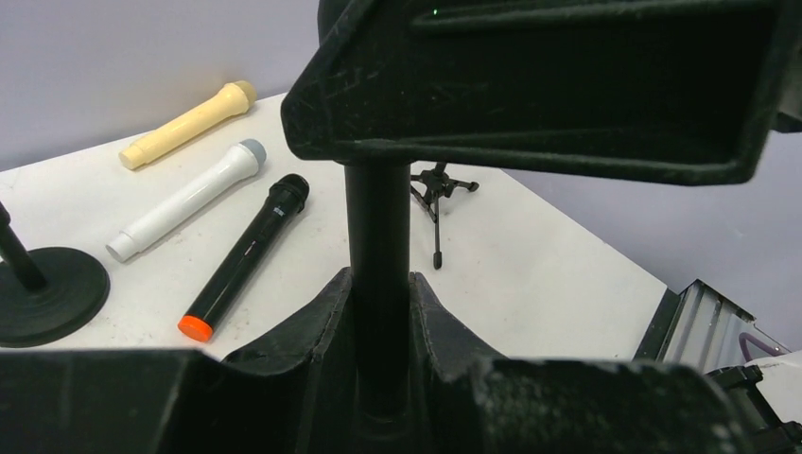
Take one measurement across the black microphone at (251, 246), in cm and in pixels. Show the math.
Real size ~ 23.7 cm
Endpoints: (188, 336), (301, 177)
Apparent size = sqrt((301 - 188)**2 + (336 - 177)**2) = 195 px
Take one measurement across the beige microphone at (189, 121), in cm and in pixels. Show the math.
Real size ~ 23.2 cm
Endpoints: (120, 159), (253, 88)
Apparent size = sqrt((253 - 120)**2 + (159 - 88)**2) = 151 px
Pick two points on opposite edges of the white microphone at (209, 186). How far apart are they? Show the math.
Real size ~ 23.0 cm
Endpoints: (114, 258), (262, 146)
Apparent size = sqrt((262 - 114)**2 + (258 - 146)**2) = 186 px
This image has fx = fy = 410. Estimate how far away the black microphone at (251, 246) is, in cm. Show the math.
Depth = focal length * real size / apparent size = 410 * 23.7 / 195 = 49.8 cm
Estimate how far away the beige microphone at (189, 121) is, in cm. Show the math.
Depth = focal length * real size / apparent size = 410 * 23.2 / 151 = 63.0 cm
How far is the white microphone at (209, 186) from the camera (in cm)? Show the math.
Depth = focal length * real size / apparent size = 410 * 23.0 / 186 = 50.7 cm
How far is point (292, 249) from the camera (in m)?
0.520
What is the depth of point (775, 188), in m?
0.537
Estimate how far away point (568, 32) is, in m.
0.063
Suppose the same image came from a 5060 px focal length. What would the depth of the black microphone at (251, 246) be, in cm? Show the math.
Depth = focal length * real size / apparent size = 5060 * 23.7 / 195 = 615.0 cm
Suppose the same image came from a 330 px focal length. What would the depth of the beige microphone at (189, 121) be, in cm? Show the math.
Depth = focal length * real size / apparent size = 330 * 23.2 / 151 = 50.7 cm
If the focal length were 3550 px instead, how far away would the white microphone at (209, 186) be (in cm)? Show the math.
Depth = focal length * real size / apparent size = 3550 * 23.0 / 186 = 439.0 cm
